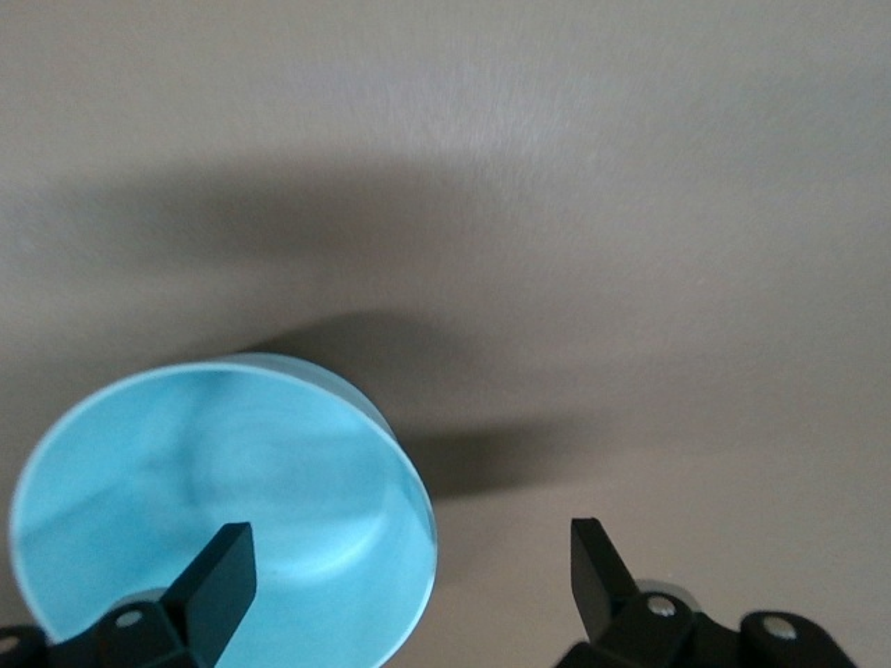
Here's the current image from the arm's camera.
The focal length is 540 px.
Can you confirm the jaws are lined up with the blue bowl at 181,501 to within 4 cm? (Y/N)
N.
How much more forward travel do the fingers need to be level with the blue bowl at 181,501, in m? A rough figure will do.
That'd be 0.03 m.
